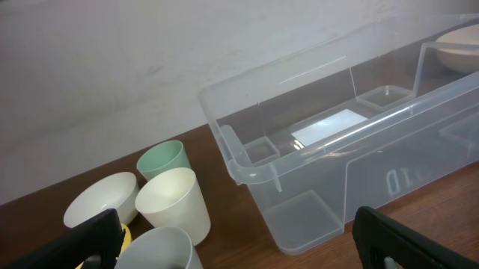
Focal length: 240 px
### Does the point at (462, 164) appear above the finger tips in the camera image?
Yes.

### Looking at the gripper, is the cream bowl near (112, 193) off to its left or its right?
Left, judging by the image.

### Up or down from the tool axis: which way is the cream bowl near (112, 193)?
The gripper should go down.

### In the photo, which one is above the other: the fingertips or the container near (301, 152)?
In the photo, the container near (301, 152) is above the fingertips.

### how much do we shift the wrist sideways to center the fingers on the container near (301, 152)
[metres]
Just about 0.047 metres right.

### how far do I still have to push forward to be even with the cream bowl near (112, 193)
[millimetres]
About 277 millimetres, forward only.

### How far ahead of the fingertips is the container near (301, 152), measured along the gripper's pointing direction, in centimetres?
9.0 centimetres in the pointing direction.

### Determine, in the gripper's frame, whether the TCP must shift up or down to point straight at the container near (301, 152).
Move down.

